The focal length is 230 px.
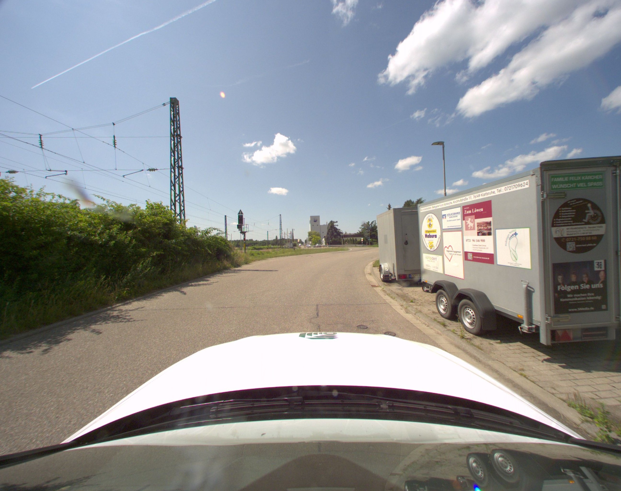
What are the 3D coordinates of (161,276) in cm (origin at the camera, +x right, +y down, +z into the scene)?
(-566, 117, 857)

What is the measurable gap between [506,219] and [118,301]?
8.45m

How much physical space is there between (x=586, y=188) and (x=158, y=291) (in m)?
9.64

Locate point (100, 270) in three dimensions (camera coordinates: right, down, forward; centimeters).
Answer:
(-616, 73, 668)

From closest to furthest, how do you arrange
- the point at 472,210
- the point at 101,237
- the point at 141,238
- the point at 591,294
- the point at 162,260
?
the point at 591,294 < the point at 472,210 < the point at 101,237 < the point at 141,238 < the point at 162,260

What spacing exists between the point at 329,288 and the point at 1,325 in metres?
6.94

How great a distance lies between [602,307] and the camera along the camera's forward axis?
9.17ft

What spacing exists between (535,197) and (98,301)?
8.51 m

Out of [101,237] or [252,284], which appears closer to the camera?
[101,237]

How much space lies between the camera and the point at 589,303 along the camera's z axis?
9.14 ft

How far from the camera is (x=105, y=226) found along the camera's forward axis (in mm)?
7338

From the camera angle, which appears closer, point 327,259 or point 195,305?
point 195,305

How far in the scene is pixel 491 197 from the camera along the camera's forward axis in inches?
136

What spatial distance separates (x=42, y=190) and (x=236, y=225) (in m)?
26.0

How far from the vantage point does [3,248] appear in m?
4.65

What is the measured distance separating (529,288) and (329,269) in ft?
34.0

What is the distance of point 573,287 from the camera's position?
2.80 metres

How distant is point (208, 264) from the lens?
473 inches

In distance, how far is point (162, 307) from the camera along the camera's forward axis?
18.4 feet

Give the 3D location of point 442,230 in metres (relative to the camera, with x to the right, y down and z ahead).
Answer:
(2.61, -0.27, 4.74)

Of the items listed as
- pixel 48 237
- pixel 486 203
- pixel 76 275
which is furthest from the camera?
pixel 76 275

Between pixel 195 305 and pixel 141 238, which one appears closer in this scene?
pixel 195 305

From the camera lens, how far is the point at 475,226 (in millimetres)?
3817
